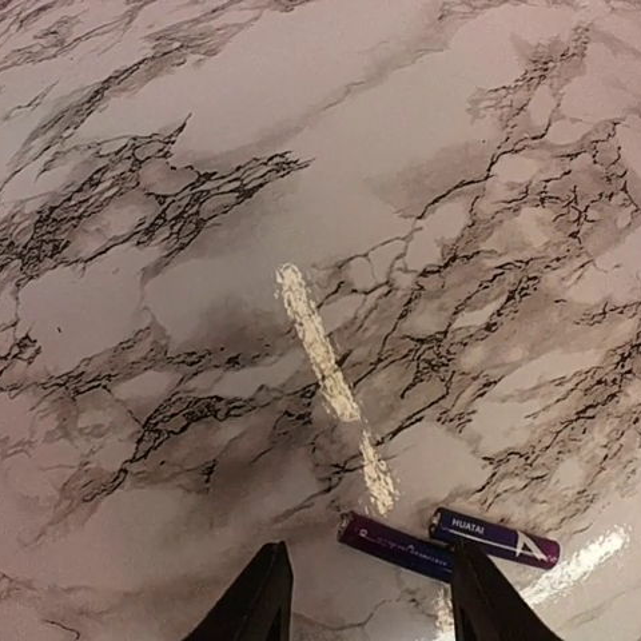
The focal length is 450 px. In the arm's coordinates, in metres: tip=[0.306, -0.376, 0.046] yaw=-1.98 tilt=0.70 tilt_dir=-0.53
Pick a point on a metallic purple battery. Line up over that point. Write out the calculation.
Metallic purple battery: pixel (501, 541)
Going straight down, the gripper lands at: (361, 541)
Offset right in the image: about 0.042 m
Offset up in the image: about -0.004 m
Image right, in the arm's axes = (cos(yaw), sin(yaw)) = (cos(-1.98), sin(-1.98)) = (-0.398, -0.917)
Image up, in the arm's axes = (-sin(yaw), cos(yaw)) = (0.917, -0.398)
Move = offset right * image right + offset up * image up = 0.042 * (-0.398, -0.917) + (-0.004) * (0.917, -0.398) = (-0.020, -0.037) m
Goal = tip + move = (0.306, -0.376) + (-0.020, -0.037) = (0.286, -0.413) m
Length of the move = sqrt((-0.020)^2 + (-0.037)^2) = 0.042 m
Lined up before the move (within 0.02 m)? 0.042 >= 0.02, so no
